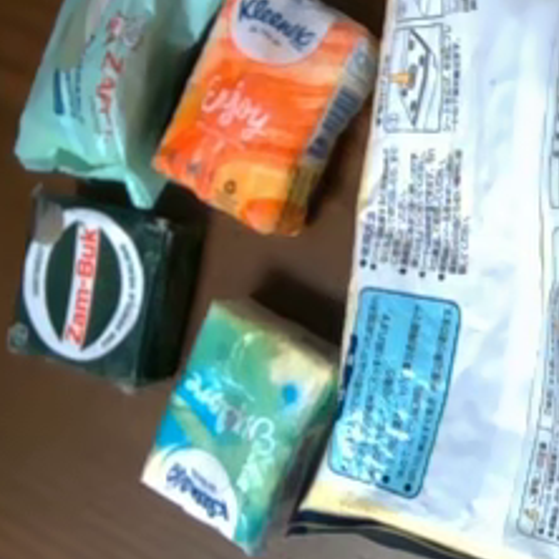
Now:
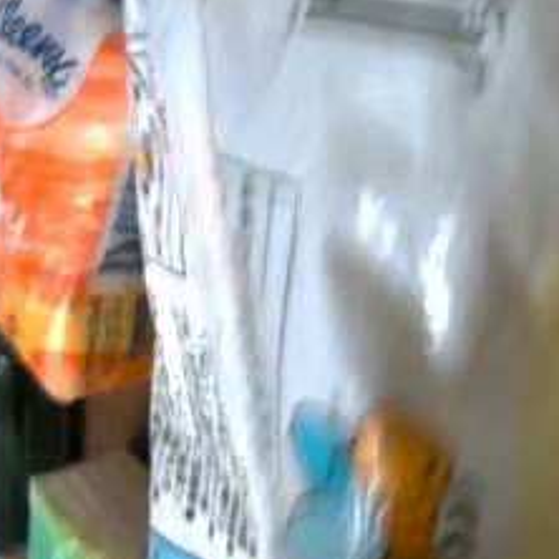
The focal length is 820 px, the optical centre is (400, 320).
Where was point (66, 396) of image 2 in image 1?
[265, 231]
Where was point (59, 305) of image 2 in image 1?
[281, 169]
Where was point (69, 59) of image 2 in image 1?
[309, 31]
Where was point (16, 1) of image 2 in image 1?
[264, 1]
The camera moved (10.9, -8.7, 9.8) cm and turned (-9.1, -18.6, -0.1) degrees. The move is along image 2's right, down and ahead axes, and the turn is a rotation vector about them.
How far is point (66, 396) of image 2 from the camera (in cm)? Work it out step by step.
In image 1: (265, 231)
Lens distortion: small
With the camera's turn undone = (265, 231) rotated by (9.1, 18.6, 0.1) degrees = (534, 95)
Parallax in x = 534 - 66 = 468 px
Pixels from centre = 534 - 400 = 134 px
Depth = (focal length · move right - pixels from centre · move ahead) / parallax = (820 · 10.9 - 134 · 9.8) / 468 = (8938 - 1313.2) / 468 = 7624.8 / 468 = 16.3 cm
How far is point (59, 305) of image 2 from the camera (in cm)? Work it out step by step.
In image 1: (281, 169)
Lens distortion: small
With the camera's turn undone = (281, 169) rotated by (9.1, 18.6, 0.1) degrees = (551, 27)
Parallax in x = 551 - 59 = 492 px
Pixels from centre = 551 - 400 = 151 px
Depth = (focal length · move right - pixels from centre · move ahead) / parallax = (820 · 10.9 - 151 · 9.8) / 492 = (8938 - 1479.8) / 492 = 7458.2 / 492 = 15.2 cm
